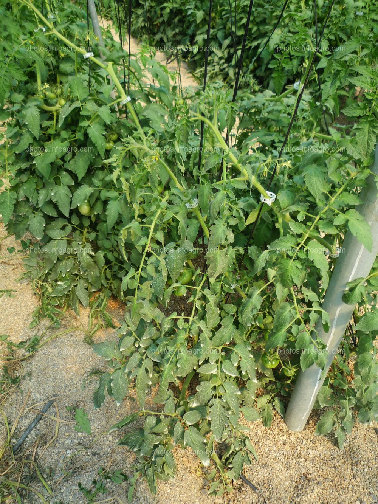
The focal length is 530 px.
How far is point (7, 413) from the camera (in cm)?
135.8
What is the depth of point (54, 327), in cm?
155.0
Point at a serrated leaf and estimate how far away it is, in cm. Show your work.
Location: (217, 418)
Endpoints: (217, 399), (219, 440)
Size in the image = √((219 − 217)² + (440 − 399)²) = 41 px
Real size ≈ 8.4 cm
Distance = focal length × real size ÷ size in the image = 530 × 8.4 ÷ 41 = 108.6 cm
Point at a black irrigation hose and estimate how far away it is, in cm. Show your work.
Location: (32, 425)
Endpoints: (13, 452), (54, 397)
Size in the image = √((54 − 13)² + (452 − 397)²) = 69 px
Real size ≈ 17.3 cm
Distance = focal length × real size ÷ size in the image = 530 × 17.3 ÷ 69 = 132.9 cm
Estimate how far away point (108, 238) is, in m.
1.453
